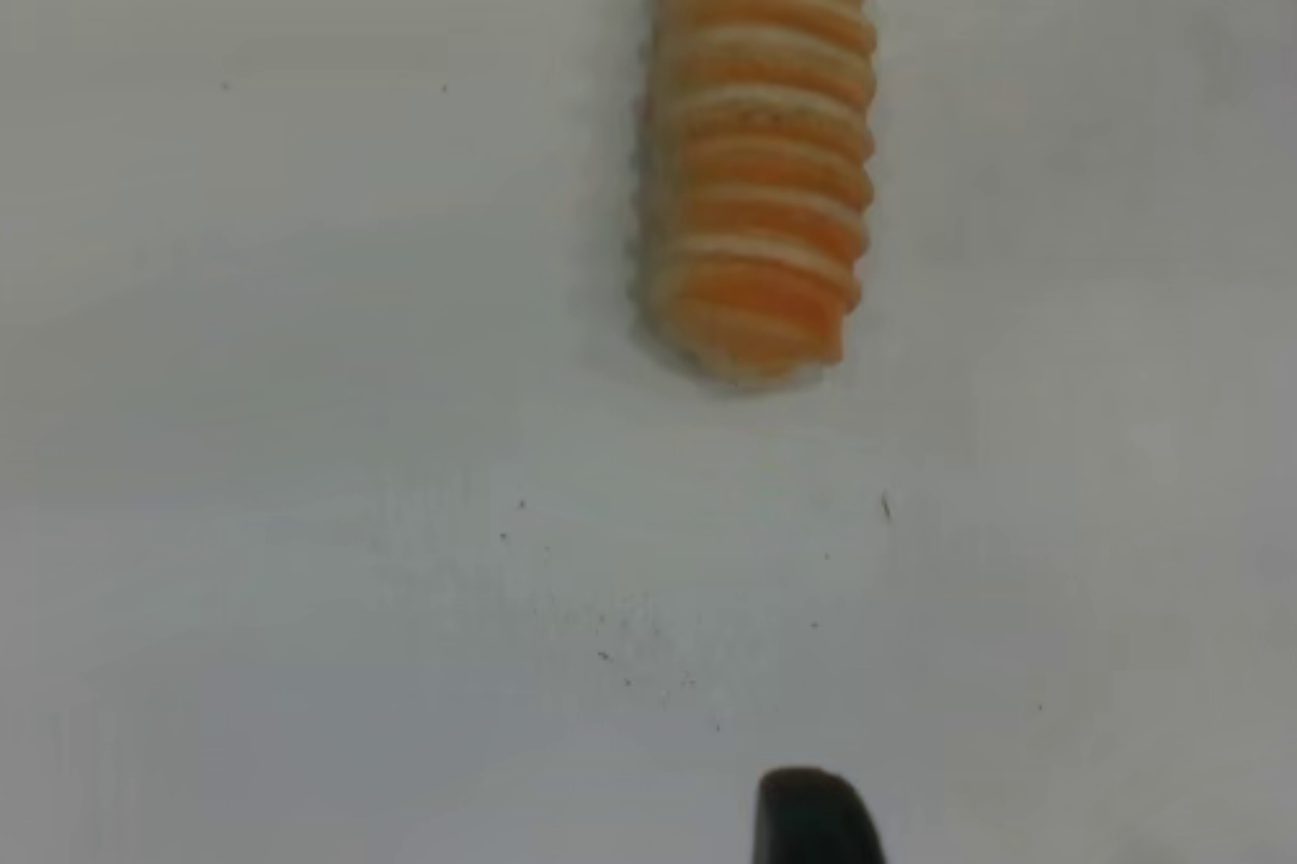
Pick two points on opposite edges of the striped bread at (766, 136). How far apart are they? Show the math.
Actual size ~ 6.3 cm
Opposite edges: (647, 132), (873, 141)
Size in pixels = sqrt((873 - 647)**2 + (141 - 132)**2) = 226 px
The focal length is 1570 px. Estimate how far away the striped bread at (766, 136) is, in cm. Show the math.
Depth = focal length * actual size / size in pixels = 1570 * 6.3 / 226 = 43.8 cm
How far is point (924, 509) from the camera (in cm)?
44.5
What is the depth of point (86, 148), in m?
0.44
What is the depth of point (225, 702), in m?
0.40
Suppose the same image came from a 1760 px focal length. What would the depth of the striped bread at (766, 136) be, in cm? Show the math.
Depth = focal length * actual size / size in pixels = 1760 * 6.3 / 226 = 49.1 cm
